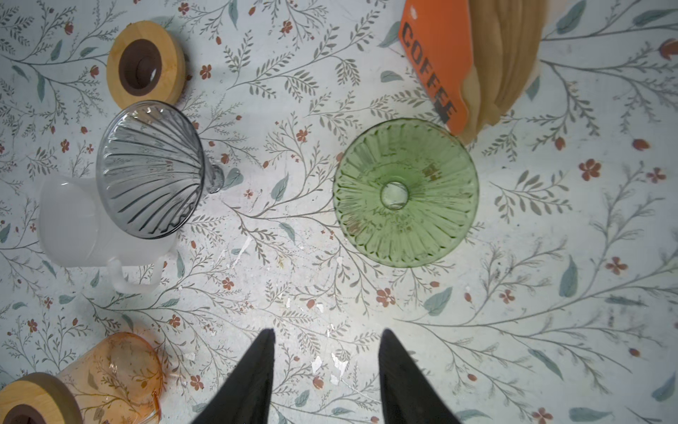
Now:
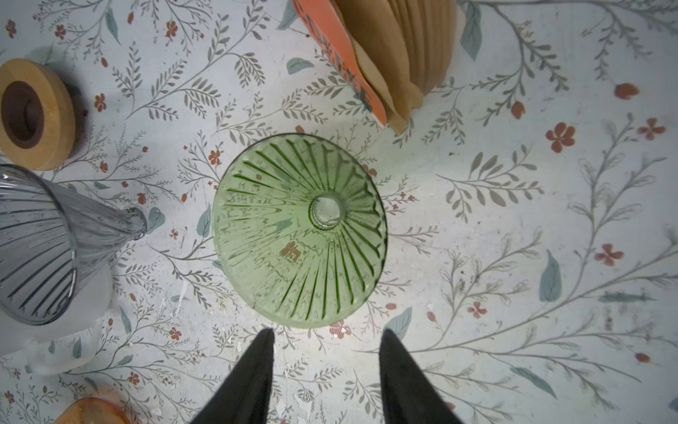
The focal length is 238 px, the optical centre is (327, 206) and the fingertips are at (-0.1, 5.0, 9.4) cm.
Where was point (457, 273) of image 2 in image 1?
[495, 263]
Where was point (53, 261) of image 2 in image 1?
[164, 187]
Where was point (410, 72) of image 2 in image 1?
[496, 98]
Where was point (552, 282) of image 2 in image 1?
[571, 281]
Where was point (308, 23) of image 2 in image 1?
[411, 47]
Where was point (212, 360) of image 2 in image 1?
[259, 312]
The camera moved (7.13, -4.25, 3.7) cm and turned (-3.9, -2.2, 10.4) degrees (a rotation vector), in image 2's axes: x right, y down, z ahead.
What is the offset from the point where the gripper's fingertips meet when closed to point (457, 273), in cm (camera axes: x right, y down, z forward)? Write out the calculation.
In image 1: (495, 263)
Lens distortion: small
Corrected for the turn = (495, 263) rotated by (3.9, 2.2, -10.4) degrees = (514, 215)
Parallax in y = 215 − 273 = -58 px
Pixels from centre = 215 − 206 = 9 px
Depth = (focal length × move down − pixels from centre × move ahead) / parallax = (238 × (-4.25) − 9 × 3.7) / (-58) = (-1011.5 − 33.3) / (-58) = -1044.8 / (-58) = 18.0 cm
Right of the camera ≈ 9.9 cm
Down from the camera ≈ 4.7 cm
Offset = (right, down, depth) − fingertips = (9.9, 4.7, 18.0) − (-0.1, 5.0, 9.4) = (10.0, -0.3, 8.6) cm
If I closed now, would that point be between the fingertips? no
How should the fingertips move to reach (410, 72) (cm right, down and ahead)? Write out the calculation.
In image 1: (496, 98)
Lens distortion: small
Corrected for the turn = (496, 98) rotated by (3.9, 2.2, -10.4) degrees = (492, 42)
Parallax in x = 492 − 410 = 82 px
Pixels from centre = 492 − 327 = 165 px
Depth = (focal length × move right − pixels from centre × move ahead) / parallax = (238 × 7.13 − 165 × 3.7) / 82 = (1696.94 − 610.5) / 82 = 1086.44 / 82 = 13.2 cm
Right of the camera ≈ 4.6 cm
Down from the camera ≈ -6.9 cm
Offset = (right, down, depth) − fingertips = (4.6, -6.9, 13.2) − (-0.1, 5.0, 9.4) = (4.7, -11.9, 3.8) cm
If I closed now, would that point be between the fingertips? no
